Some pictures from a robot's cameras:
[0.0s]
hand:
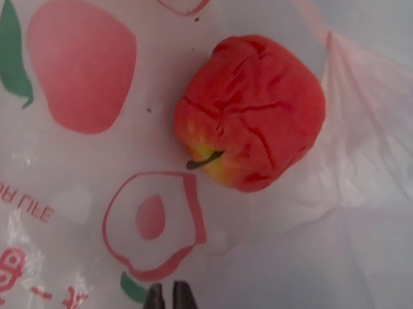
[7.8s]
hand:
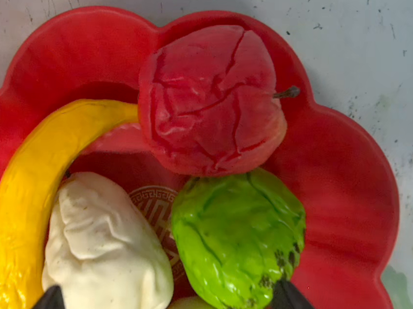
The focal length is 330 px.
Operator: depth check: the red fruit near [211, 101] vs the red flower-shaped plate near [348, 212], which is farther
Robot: red flower-shaped plate
